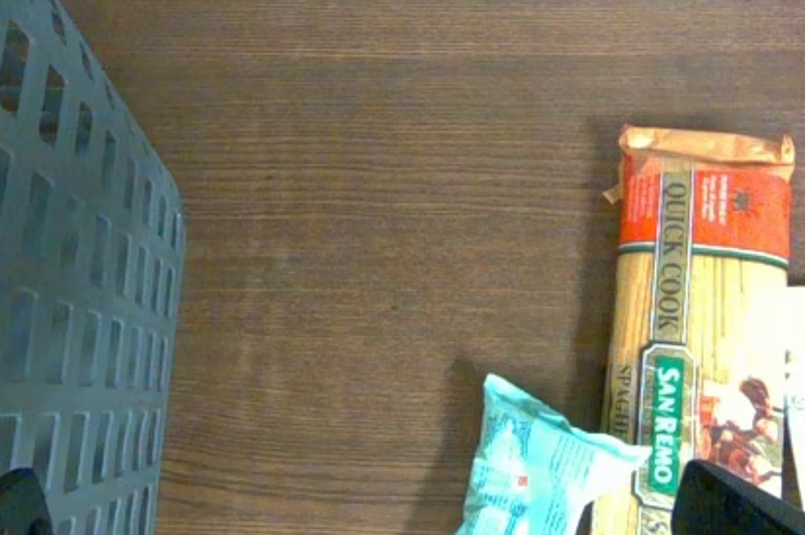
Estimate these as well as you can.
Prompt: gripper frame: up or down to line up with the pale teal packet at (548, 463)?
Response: Down

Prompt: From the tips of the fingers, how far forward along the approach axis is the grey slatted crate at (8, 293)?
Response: Around 9.2 cm

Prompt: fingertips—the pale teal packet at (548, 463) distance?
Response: Around 23.8 cm

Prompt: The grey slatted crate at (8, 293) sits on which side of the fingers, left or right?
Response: Left

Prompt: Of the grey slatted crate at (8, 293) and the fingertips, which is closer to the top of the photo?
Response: The grey slatted crate at (8, 293)

